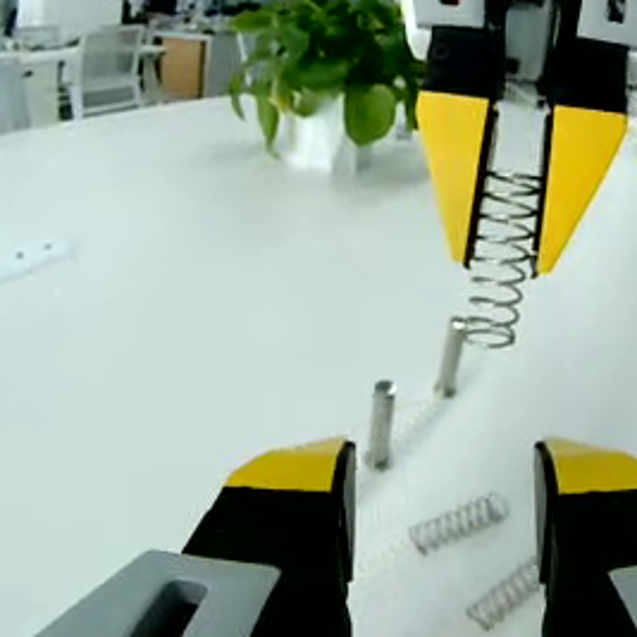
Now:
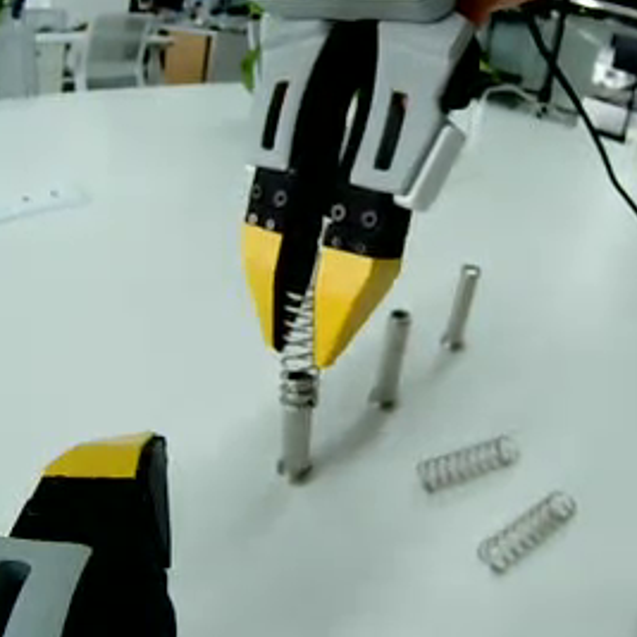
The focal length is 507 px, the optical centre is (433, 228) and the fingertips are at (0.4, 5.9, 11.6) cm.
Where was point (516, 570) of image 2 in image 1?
[502, 626]
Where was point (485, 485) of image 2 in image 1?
[476, 543]
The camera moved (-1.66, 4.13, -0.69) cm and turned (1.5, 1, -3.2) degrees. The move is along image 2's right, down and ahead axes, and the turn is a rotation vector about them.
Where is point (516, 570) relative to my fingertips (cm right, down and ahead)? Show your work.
Match in image 1: (502, 626)
Lens distortion: too large to triangulate
Depth ≈ 17.8 cm
Right of the camera ≈ 3.5 cm
Down from the camera ≈ 14.6 cm
From the fingertips = (right, down, depth) - fingertips = (3.5, 14.6, 17.8) - (0.4, 5.9, 11.6) = (3.1, 8.7, 6.2) cm
If I closed now, would that point be between the fingertips? no
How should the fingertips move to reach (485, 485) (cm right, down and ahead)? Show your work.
Match in image 1: (476, 543)
Lens distortion: too large to triangulate
Depth ≈ 22.5 cm
Right of the camera ≈ 2.5 cm
Down from the camera ≈ 12.6 cm
From the fingertips = (right, down, depth) - fingertips = (2.5, 12.6, 22.5) - (0.4, 5.9, 11.6) = (2.1, 6.7, 10.9) cm
If I closed now, would that point be between the fingertips? no
